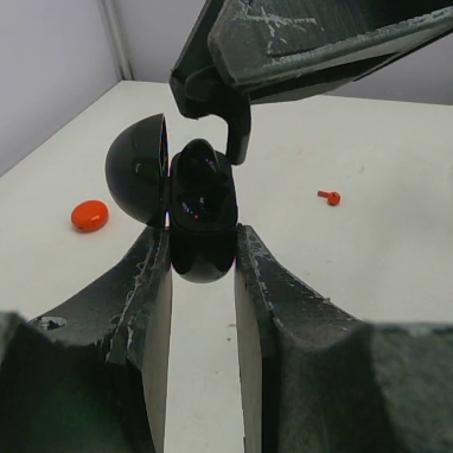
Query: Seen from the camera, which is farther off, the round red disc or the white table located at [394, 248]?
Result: Of the pair the round red disc and the white table, the one farther out is the round red disc.
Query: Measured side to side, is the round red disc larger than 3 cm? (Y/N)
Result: Y
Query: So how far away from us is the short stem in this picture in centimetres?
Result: In this image, the depth of the short stem is roughly 58.1 cm.
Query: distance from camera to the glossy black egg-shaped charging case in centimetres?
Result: Relative to the camera, the glossy black egg-shaped charging case sits at a depth of 13.4 cm.
